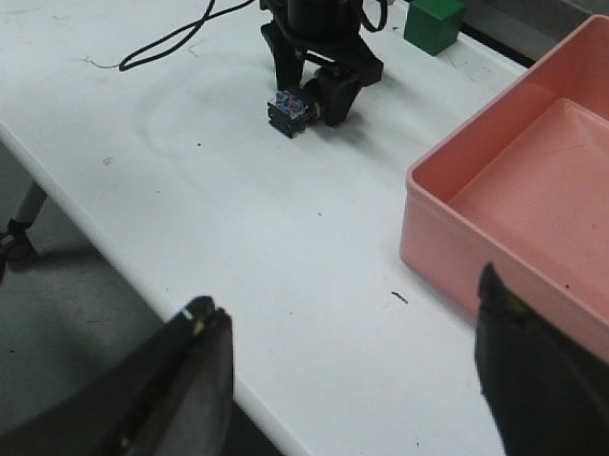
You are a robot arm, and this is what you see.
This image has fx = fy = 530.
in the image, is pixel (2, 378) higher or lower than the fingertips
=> lower
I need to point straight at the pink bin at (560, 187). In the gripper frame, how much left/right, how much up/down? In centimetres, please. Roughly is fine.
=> right: 20, then down: 11
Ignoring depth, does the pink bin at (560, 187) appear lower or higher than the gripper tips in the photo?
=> higher
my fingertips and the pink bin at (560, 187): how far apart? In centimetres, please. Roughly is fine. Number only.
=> 44
